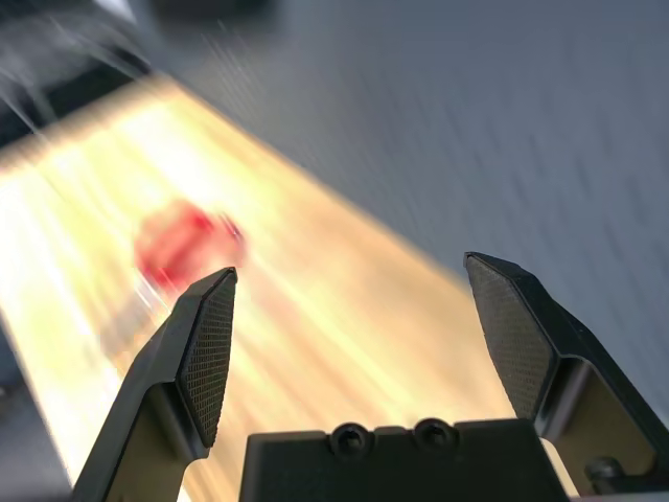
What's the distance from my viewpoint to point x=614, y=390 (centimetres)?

Close to 7.0 cm.

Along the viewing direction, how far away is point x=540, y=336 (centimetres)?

About 8.4 cm from the camera.

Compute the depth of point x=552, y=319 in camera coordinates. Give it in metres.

Estimated at 0.087 m.

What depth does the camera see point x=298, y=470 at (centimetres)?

The depth is 6.0 cm.

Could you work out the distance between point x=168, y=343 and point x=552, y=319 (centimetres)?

Estimated: 8.3 cm.

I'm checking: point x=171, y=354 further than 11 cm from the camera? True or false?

false

